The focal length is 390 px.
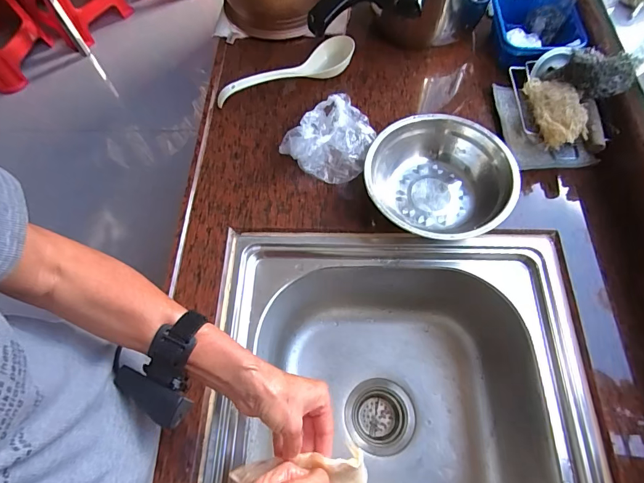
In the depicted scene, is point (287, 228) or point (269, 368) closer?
point (269, 368)

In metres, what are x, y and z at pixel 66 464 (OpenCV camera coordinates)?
(-0.186, 0.163, 0.281)

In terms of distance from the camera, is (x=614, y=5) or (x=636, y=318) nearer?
(x=636, y=318)

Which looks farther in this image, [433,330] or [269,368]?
[433,330]

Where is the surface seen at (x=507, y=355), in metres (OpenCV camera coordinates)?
(0.267, 0.164, 0.556)

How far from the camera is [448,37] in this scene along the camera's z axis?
0.635 metres

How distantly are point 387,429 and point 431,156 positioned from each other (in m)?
0.449

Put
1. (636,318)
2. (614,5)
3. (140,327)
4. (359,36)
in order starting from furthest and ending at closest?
(359,36) > (614,5) > (636,318) > (140,327)

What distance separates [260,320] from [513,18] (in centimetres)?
64.3

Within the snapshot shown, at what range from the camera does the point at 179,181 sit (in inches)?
94.06

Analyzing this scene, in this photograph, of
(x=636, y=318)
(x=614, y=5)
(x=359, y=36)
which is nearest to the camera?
(x=636, y=318)

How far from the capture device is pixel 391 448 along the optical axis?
592mm

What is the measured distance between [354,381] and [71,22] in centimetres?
222.4

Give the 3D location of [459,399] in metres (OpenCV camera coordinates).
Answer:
(0.219, 0.252, 0.615)

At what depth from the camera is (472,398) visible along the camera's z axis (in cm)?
61.1

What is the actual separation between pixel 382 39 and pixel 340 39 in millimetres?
108

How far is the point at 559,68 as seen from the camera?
540mm

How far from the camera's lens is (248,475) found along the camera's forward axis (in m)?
0.376

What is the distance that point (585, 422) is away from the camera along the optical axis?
0.424m

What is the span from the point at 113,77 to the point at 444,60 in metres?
2.368

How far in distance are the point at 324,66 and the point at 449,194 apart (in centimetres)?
28.9

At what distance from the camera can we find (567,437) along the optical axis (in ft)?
1.407

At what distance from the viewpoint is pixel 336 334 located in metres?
0.665
